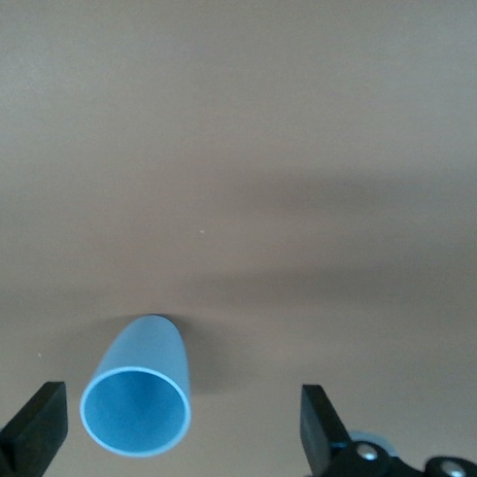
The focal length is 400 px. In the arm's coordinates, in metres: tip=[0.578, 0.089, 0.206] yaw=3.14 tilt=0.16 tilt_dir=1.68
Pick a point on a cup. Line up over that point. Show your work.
Cup: at (136, 396)
Going straight down, the gripper lands at: (194, 252)
Offset right in the picture ≈ -0.053 m
Offset up in the picture ≈ -0.113 m
Picture right, in the arm's axes = (cos(yaw), sin(yaw)) = (cos(3.14), sin(3.14)) = (-1.000, 0.002)
Picture up, in the arm's axes = (-sin(yaw), cos(yaw)) = (-0.002, -1.000)
Move = offset right * picture right + offset up * picture up = -0.053 * (-1.000, 0.002) + (-0.113) * (-0.002, -1.000) = (0.053, 0.113) m
New position = tip + move = (0.578, 0.089) + (0.053, 0.113) = (0.631, 0.202) m
Distance to move = sqrt(0.053^2 + 0.113^2) = 0.125 m
Lined up before moving (within 0.02 m)? 0.125 >= 0.02, so no
